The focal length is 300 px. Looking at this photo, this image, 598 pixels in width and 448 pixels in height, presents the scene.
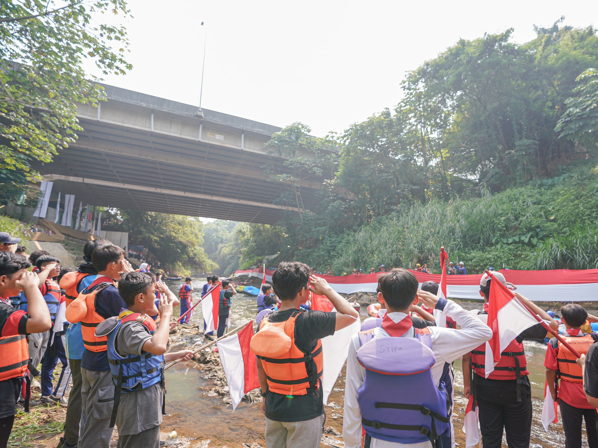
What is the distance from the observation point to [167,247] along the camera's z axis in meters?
39.1

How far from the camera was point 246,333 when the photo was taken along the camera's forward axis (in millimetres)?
3514

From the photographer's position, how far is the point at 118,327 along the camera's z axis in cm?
232

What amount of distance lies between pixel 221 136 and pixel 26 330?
2063 centimetres

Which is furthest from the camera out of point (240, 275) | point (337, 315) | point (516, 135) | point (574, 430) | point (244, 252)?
point (244, 252)

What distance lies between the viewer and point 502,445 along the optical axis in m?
3.62

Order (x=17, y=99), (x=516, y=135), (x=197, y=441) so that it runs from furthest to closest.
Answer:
(x=516, y=135) → (x=17, y=99) → (x=197, y=441)

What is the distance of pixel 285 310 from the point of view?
2236 millimetres

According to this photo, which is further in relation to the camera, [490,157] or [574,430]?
[490,157]

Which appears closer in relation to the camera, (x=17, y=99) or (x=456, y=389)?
(x=456, y=389)

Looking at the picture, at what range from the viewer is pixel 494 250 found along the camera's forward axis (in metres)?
11.5

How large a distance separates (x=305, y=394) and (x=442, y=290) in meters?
1.84

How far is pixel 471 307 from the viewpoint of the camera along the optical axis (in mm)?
9671

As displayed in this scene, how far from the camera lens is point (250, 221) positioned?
3607 cm

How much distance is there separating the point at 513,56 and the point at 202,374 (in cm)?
2011

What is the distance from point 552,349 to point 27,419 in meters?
6.16

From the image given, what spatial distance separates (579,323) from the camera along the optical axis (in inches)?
111

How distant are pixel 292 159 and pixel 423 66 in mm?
10326

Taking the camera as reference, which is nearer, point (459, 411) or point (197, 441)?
point (197, 441)

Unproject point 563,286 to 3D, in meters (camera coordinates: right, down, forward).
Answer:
(7.31, 1.72, 7.96)

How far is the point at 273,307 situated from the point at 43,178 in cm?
2281

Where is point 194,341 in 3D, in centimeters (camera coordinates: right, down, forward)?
(-287, 325, 848)

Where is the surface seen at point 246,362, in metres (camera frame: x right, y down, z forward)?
(-0.59, 1.56, 3.43)
